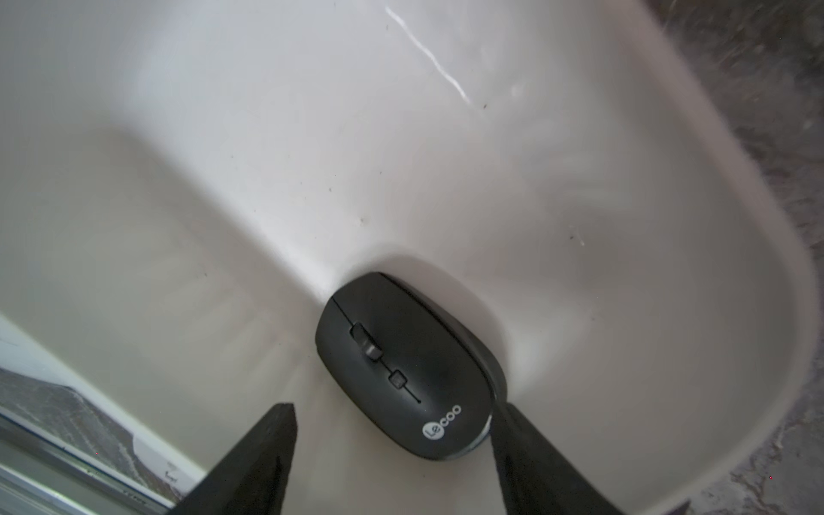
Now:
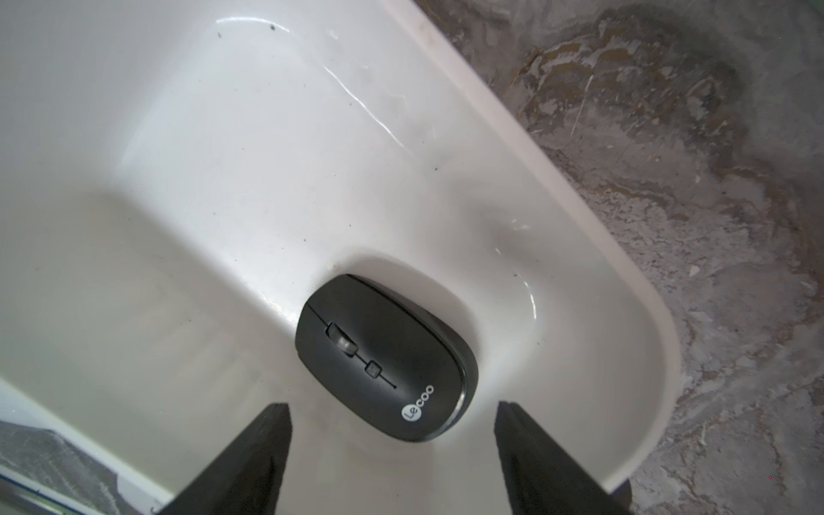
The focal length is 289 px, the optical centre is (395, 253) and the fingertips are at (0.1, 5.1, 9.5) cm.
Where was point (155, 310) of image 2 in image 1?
[168, 261]
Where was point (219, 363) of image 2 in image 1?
[236, 323]
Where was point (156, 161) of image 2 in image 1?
[169, 95]
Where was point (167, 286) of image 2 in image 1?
[181, 237]
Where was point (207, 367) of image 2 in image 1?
[223, 326]
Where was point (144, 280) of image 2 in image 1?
[158, 227]
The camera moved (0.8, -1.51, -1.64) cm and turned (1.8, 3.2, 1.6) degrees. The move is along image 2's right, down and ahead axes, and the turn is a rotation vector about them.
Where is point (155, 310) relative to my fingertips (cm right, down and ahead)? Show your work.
Same point in image 1: (168, 261)
Lens distortion: small, but non-square pixels can throw off triangulation
Depth by eye ≈ 13.6 cm
Right of the camera ≈ -11.3 cm
Down from the camera ≈ 2.5 cm
Offset = (right, down, depth) − fingertips = (-11.3, 2.5, 13.6) − (0.1, 5.1, 9.5) = (-11.4, -2.6, 4.1) cm
Would the fingertips close on that exact spot? no
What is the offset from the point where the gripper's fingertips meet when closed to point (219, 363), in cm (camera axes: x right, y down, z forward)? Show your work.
Same point in image 1: (236, 323)
Lens distortion: small, but non-square pixels can throw off triangulation
Depth by eye ≈ 14.0 cm
Right of the camera ≈ -8.5 cm
Down from the camera ≈ 5.0 cm
Offset = (right, down, depth) − fingertips = (-8.5, 5.0, 14.0) − (0.1, 5.1, 9.5) = (-8.6, -0.1, 4.5) cm
Would the fingertips close on that exact spot? no
